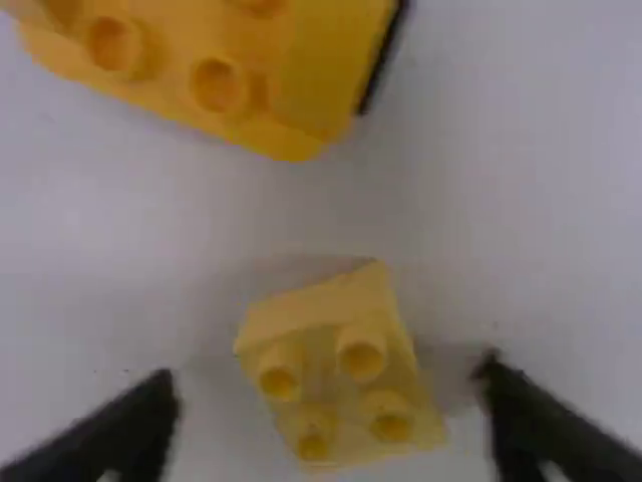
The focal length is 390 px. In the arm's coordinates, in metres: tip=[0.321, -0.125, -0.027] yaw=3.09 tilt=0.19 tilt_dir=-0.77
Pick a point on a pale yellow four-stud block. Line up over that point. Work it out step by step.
Pale yellow four-stud block: pixel (338, 371)
Going straight down, the gripper lands at: (331, 387)
Error right in the image ≈ 0.004 m
Error up in the image ≈ 0.017 m
Image right, in the arm's axes = (cos(yaw), sin(yaw)) = (cos(3.09), sin(3.09)) = (-0.999, 0.052)
Image up, in the arm's axes = (-sin(yaw), cos(yaw)) = (-0.052, -0.999)
Move = error right × image right + error up × image up = 0.004 × (-0.999, 0.052) + 0.017 × (-0.052, -0.999) = (-0.005, -0.017) m
Target = tip + move = (0.321, -0.125) + (-0.005, -0.017) = (0.316, -0.142) m
Distance to move = √((-0.005)² + (-0.017)²) = 0.018 m
Lined up before the move (within 0.02 m)? 0.018 < 0.02, so yes
